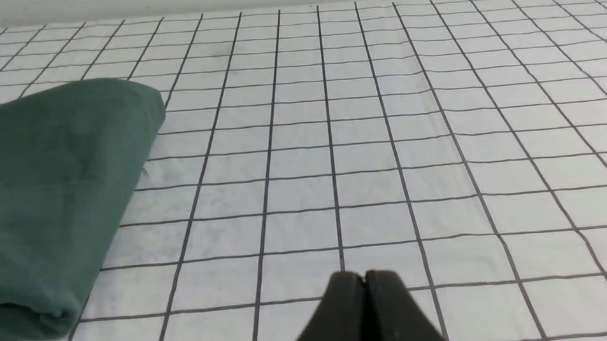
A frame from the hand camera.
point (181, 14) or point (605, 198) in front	Point (605, 198).
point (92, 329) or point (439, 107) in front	Point (92, 329).
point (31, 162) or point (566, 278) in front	Point (566, 278).
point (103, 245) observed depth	34.4 cm.
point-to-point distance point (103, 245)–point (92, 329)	5.0 cm.
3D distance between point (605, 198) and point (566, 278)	8.4 cm.
